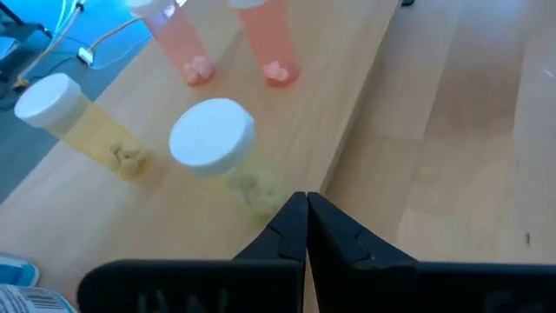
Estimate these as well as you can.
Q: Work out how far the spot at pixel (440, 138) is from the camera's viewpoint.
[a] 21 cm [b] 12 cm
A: [a] 21 cm
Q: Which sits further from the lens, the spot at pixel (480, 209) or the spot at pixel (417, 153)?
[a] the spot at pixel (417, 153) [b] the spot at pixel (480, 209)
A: [a] the spot at pixel (417, 153)
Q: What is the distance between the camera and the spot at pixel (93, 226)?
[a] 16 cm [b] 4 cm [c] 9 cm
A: [a] 16 cm
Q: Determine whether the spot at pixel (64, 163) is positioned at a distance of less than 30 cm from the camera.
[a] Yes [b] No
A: [a] Yes
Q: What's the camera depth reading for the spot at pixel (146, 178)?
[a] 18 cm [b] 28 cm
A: [a] 18 cm
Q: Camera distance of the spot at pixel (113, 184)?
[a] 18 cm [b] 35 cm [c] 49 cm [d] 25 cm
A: [a] 18 cm
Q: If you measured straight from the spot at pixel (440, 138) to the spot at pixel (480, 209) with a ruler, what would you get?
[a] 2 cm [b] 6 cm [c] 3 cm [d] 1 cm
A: [b] 6 cm
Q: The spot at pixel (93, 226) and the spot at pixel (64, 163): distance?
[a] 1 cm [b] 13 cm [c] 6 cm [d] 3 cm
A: [c] 6 cm
